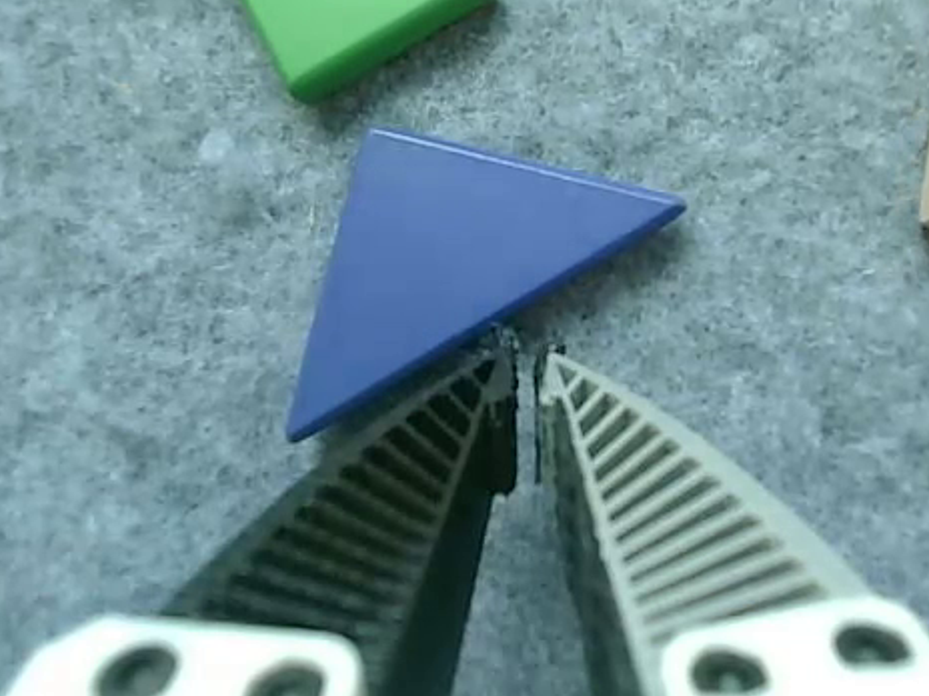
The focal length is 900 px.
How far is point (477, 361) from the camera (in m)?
0.123
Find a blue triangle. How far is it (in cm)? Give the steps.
Location: (457, 233)
Endpoints: (371, 132), (489, 325)
Span in pixels = sqrt((489 - 371)^2 + (325 - 132)^2) = 226 px
Actual span: about 3.3 cm
Distance = focal length * actual span / span in pixels = 900 * 3.3 / 226 = 13.1 cm
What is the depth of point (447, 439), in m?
0.109
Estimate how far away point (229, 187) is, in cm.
14.1
